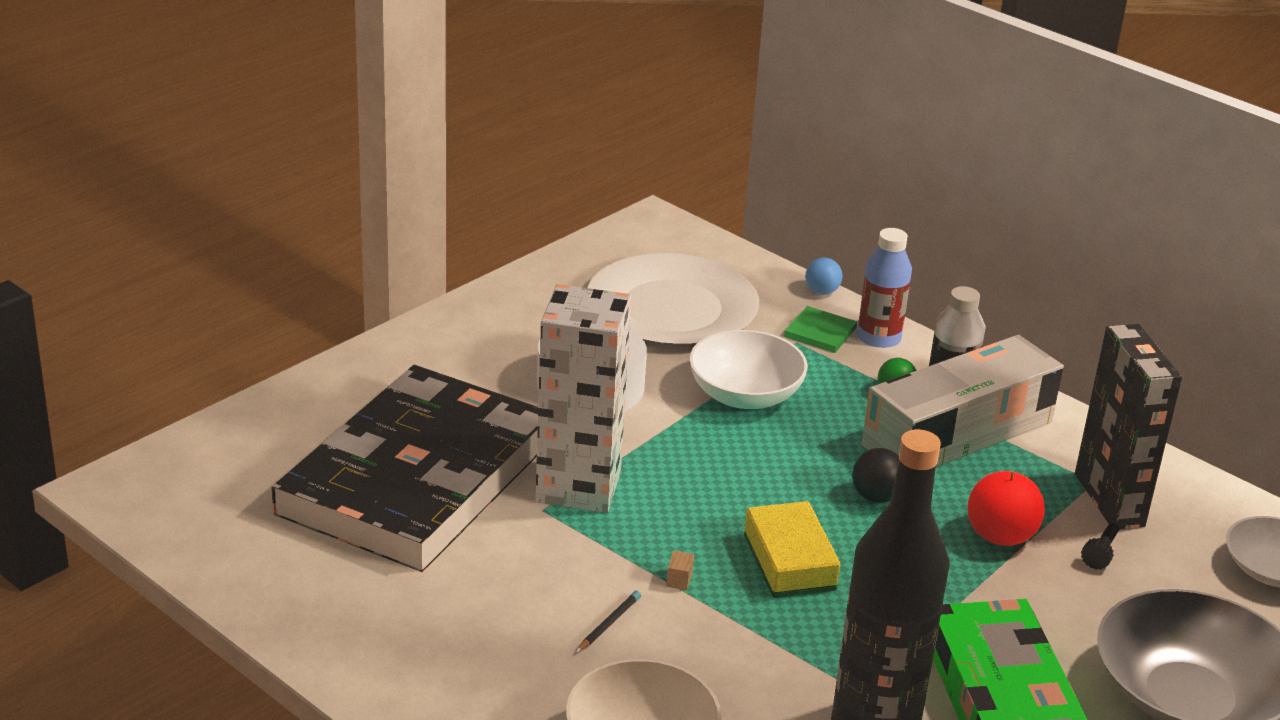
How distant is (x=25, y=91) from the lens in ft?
14.532

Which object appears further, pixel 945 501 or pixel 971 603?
pixel 945 501

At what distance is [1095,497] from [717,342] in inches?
17.05

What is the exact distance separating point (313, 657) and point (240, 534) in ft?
0.624

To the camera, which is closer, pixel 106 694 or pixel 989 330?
pixel 989 330

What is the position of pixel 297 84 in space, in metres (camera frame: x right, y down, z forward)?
(-0.793, -0.638, 4.533)

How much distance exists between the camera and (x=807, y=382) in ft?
6.936

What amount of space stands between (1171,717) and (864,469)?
15.88 inches

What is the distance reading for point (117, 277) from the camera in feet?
12.407

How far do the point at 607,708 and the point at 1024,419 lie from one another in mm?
621

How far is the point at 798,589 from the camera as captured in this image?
71.34 inches

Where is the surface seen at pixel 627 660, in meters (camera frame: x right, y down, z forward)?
(-0.011, 0.256, 1.666)

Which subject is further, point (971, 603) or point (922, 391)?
point (922, 391)

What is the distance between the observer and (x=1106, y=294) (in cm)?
229.1

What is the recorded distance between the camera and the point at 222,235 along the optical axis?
12.916 ft

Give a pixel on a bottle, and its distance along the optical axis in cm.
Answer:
(895, 598), 154.8 cm

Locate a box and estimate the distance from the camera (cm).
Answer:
(967, 399), 197.1 cm

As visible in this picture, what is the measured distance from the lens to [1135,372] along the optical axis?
184.8 cm

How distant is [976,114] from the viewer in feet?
7.616
